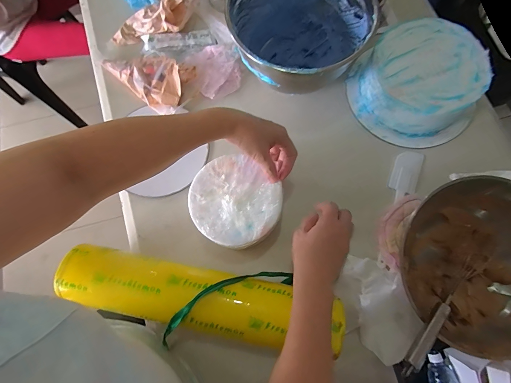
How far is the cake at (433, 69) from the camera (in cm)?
54.5
